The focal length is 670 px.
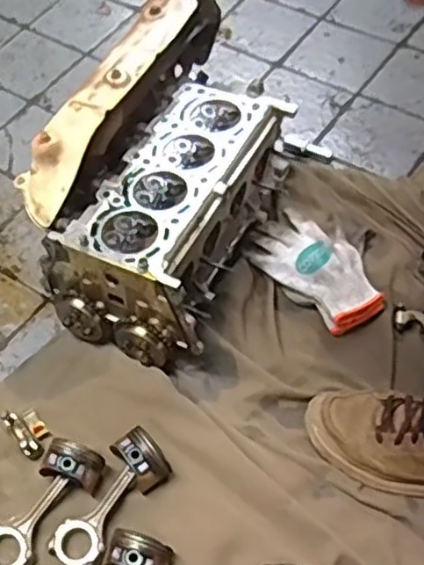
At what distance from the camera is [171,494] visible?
2.481 feet

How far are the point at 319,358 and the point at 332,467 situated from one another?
0.16 metres

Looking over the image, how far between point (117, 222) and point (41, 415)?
26.0 centimetres

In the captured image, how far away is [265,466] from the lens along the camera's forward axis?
2.582 feet

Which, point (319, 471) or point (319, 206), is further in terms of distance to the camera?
point (319, 206)

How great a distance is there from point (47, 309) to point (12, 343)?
69mm

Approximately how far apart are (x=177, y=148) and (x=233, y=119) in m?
0.08

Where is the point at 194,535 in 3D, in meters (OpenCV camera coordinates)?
(-0.019, 0.289, 0.728)

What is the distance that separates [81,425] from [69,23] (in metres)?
0.79

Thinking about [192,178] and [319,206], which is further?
[319,206]

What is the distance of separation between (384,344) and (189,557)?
0.38m

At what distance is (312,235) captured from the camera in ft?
3.16

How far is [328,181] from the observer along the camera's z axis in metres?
1.03

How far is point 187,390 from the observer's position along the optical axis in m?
0.84

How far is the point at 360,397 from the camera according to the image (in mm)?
802

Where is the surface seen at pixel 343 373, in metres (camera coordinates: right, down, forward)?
(0.167, 0.120, 0.877)

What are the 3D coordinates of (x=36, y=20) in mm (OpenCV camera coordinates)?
(-322, -463, 1265)

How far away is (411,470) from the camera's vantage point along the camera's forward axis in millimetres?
754

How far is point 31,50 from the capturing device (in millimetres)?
1227

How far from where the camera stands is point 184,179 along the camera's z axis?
33.35 inches
